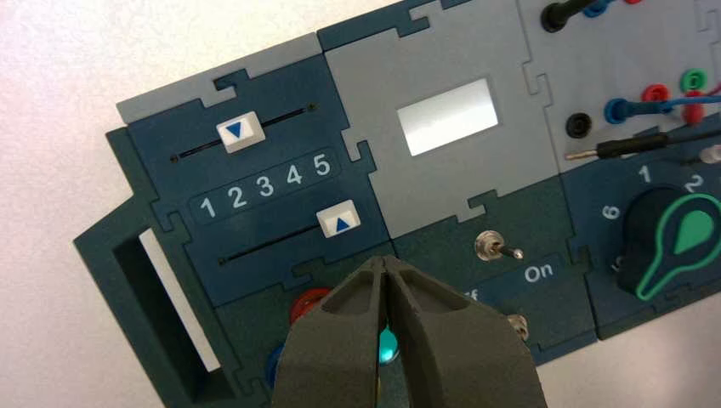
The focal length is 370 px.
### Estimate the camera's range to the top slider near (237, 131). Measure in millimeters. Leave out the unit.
162

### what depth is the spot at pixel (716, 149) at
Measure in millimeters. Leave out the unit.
184

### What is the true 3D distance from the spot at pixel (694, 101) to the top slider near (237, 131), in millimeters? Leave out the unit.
210

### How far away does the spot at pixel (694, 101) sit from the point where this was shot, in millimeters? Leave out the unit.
170

